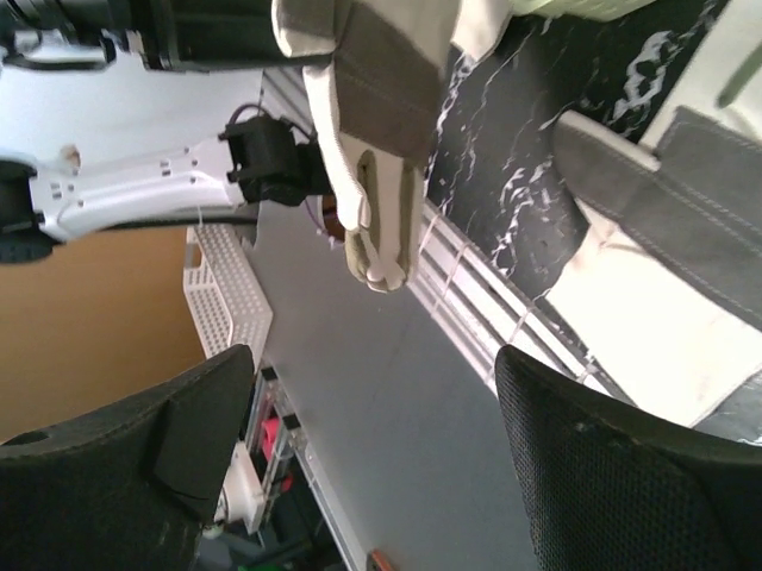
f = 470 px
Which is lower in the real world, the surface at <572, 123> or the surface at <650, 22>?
the surface at <650, 22>
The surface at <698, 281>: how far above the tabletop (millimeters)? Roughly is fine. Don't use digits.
sixteen millimetres
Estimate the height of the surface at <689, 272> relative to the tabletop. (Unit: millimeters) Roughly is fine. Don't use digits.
seventeen millimetres
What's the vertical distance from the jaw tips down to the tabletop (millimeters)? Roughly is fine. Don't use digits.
two hundred thirty-four millimetres
